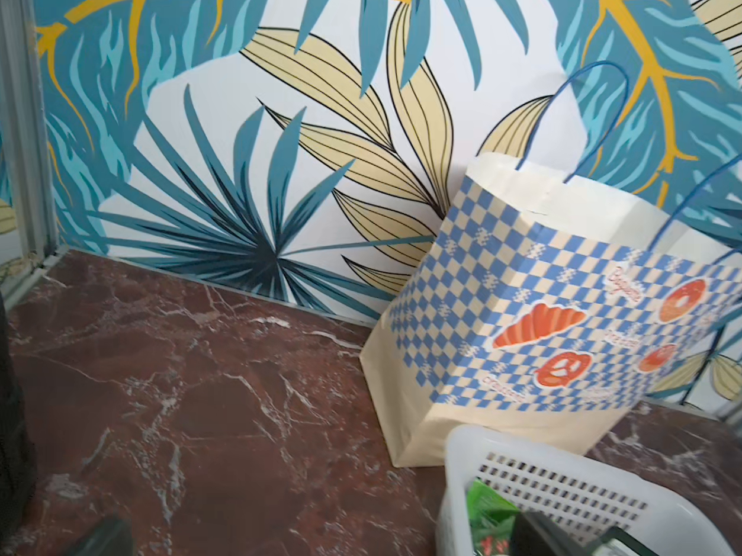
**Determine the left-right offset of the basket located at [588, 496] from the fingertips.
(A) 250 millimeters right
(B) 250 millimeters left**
A

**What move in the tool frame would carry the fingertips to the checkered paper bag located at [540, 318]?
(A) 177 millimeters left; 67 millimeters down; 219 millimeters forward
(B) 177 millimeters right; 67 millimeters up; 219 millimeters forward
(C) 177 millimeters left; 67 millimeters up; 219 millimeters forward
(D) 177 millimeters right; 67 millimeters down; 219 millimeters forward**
D

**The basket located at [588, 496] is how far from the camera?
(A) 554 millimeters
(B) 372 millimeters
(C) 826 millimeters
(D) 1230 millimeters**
B

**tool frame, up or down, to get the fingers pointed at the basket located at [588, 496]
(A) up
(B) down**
B

